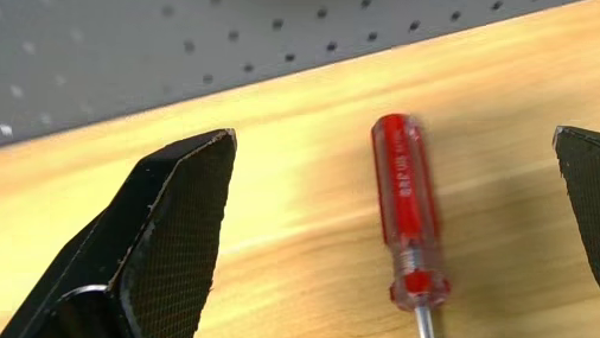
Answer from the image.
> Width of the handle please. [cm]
2.3 cm
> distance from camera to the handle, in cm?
19.3 cm
